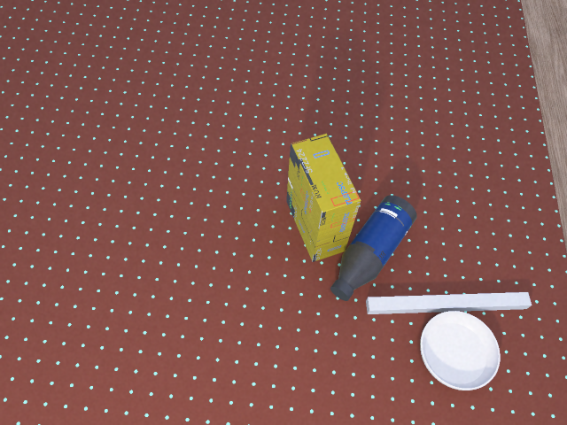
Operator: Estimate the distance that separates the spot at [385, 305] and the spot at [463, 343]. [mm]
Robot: 118mm
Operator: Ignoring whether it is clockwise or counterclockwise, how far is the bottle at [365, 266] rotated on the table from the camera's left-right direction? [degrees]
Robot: 54°
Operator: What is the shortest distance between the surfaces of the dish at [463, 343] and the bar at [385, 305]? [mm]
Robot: 7mm
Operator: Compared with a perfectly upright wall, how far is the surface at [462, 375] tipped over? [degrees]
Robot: 90°
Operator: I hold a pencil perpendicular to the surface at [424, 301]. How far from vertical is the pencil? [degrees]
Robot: 0°
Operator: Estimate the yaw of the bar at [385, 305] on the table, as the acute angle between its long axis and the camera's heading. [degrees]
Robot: 84°
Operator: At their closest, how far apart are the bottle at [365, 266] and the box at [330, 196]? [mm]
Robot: 4mm
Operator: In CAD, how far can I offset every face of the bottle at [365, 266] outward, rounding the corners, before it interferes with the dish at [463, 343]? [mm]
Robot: 92mm
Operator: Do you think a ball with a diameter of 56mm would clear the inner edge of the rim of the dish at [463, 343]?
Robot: yes
